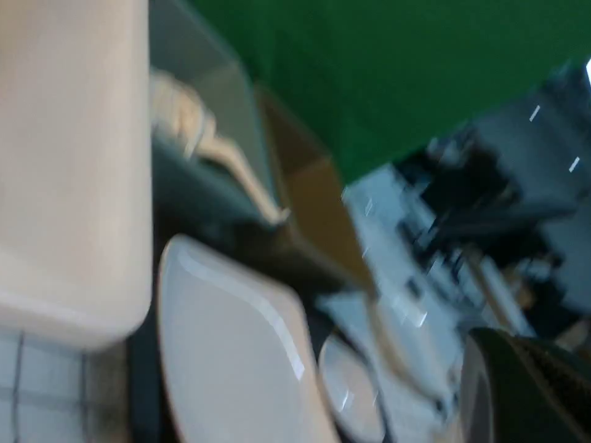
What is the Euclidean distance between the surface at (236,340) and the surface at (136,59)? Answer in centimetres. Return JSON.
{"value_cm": 28.0}

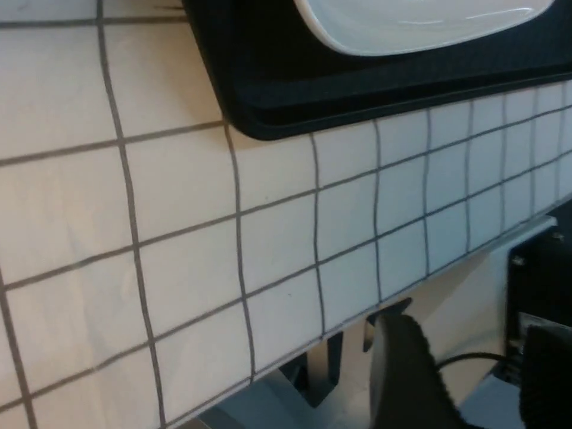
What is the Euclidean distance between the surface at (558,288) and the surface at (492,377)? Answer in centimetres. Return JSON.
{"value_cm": 10.9}

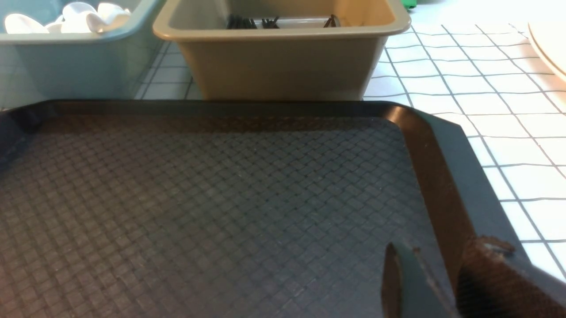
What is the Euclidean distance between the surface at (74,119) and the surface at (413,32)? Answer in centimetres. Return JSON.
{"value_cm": 44.2}

